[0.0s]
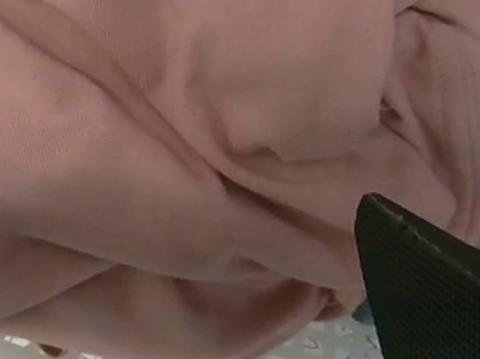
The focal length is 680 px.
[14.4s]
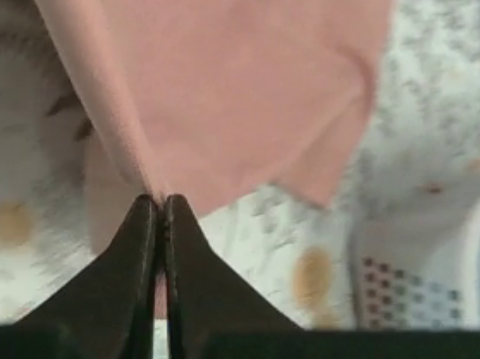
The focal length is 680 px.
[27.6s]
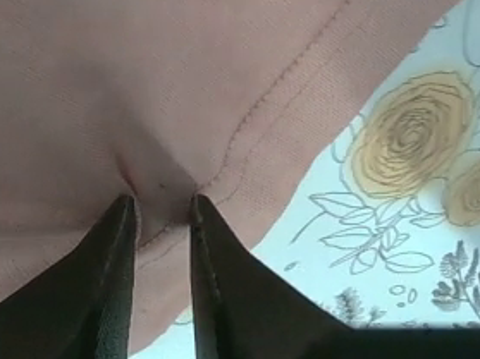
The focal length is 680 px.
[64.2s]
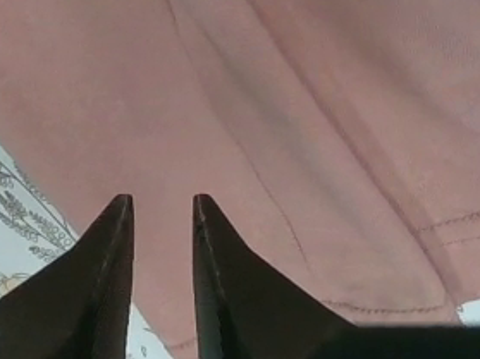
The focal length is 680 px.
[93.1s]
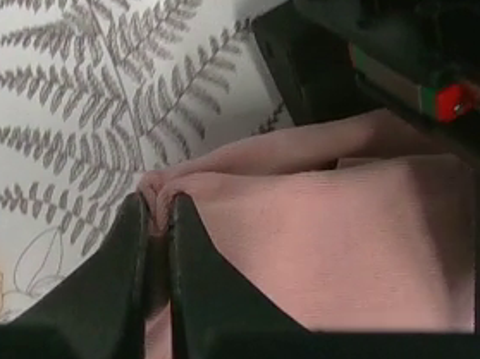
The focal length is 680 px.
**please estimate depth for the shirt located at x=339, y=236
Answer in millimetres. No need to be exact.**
178 mm

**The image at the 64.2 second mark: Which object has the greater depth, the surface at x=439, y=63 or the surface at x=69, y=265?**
the surface at x=439, y=63

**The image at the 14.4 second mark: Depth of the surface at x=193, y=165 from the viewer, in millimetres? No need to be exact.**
350 mm

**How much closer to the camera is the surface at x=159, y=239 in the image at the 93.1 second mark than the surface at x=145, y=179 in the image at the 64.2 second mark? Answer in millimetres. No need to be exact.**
90 mm

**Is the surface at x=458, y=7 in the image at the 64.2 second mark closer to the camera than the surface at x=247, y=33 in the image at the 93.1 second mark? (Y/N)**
Y

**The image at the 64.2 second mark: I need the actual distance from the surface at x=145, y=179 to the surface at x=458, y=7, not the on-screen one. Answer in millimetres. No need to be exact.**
102 mm

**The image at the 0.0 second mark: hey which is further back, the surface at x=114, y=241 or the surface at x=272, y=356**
the surface at x=272, y=356

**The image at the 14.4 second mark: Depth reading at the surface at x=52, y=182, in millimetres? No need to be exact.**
303 mm

